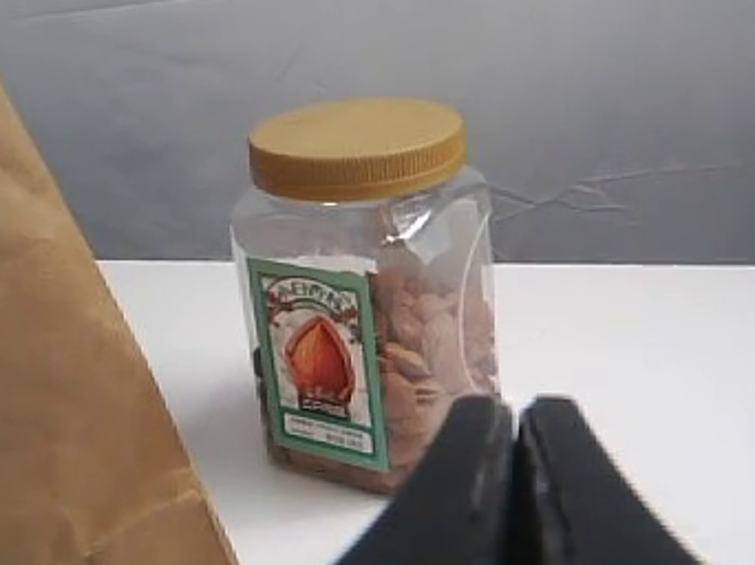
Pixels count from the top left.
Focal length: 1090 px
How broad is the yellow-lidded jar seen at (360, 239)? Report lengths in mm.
About 116 mm.
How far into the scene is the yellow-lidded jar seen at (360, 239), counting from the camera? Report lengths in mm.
About 470 mm.
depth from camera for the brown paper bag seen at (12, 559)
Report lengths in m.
About 0.352 m.
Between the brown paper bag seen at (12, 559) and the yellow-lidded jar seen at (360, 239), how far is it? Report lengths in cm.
About 18.3 cm.
